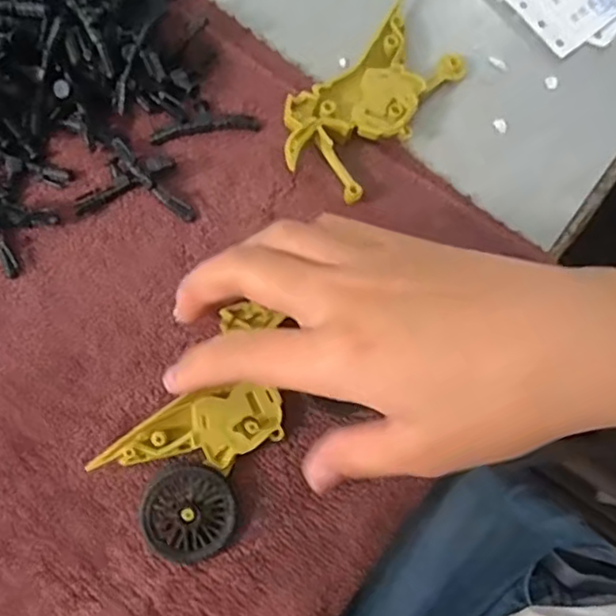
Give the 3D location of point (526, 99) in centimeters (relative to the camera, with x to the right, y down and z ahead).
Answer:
(10.1, -9.8, 31.0)

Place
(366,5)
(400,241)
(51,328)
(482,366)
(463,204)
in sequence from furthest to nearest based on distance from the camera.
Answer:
(366,5) → (463,204) → (51,328) → (400,241) → (482,366)

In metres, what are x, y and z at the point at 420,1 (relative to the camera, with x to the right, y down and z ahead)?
(0.053, -0.148, 0.318)

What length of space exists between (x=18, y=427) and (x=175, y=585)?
0.091 meters

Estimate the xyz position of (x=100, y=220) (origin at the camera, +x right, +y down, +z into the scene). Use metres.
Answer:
(-0.093, -0.039, 0.276)

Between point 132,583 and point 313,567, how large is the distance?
7.1 centimetres

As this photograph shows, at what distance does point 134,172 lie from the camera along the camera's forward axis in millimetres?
275

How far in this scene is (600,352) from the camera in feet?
0.618

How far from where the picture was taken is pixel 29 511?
240 mm

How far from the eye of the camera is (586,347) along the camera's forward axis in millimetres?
188

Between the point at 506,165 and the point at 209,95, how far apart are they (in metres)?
0.141

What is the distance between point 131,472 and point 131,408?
0.026m

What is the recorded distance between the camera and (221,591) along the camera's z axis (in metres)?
0.240

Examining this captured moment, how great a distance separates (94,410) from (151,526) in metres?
0.054

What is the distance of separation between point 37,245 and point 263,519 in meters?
0.153

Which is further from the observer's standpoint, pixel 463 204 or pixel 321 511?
pixel 463 204

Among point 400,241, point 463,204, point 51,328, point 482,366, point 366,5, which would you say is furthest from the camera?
point 366,5

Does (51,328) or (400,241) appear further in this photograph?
(51,328)

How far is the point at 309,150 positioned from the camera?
290mm

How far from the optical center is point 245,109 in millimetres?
294

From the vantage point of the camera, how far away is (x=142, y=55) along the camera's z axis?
27.2 centimetres

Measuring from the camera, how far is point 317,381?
201 millimetres
